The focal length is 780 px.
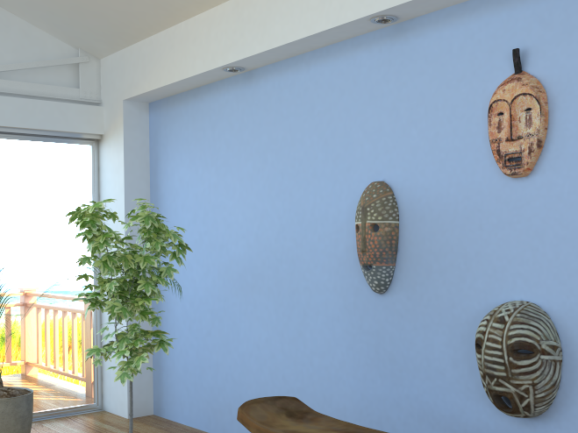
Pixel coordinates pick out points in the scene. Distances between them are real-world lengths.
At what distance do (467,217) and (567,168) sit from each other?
0.50m

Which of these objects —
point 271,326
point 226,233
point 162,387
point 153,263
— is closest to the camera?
point 153,263

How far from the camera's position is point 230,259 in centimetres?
470

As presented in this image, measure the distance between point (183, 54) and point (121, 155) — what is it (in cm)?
100

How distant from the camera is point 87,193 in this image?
564 centimetres

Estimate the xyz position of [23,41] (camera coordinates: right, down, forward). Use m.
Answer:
(-1.83, -1.20, 5.38)

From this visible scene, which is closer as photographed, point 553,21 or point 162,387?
point 553,21

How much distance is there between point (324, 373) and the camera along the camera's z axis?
4.02 meters

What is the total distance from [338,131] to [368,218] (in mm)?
557

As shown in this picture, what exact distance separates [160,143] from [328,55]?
1.77 m

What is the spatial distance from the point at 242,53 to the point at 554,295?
7.12ft

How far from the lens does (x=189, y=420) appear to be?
5.05 m

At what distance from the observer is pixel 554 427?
2.97 m

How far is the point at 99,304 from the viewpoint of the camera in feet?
11.2

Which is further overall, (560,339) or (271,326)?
(271,326)

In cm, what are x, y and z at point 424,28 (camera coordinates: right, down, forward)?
(60, -84, 352)

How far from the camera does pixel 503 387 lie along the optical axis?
2969 millimetres

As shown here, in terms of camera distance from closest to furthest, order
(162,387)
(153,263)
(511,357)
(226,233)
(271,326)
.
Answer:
(511,357)
(153,263)
(271,326)
(226,233)
(162,387)

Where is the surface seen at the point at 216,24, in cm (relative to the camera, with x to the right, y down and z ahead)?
(-42, -110, 448)

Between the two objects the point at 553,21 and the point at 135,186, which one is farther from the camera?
the point at 135,186

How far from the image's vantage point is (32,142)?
5405 mm

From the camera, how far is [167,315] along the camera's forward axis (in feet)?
17.4

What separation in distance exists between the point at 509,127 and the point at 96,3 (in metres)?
2.88
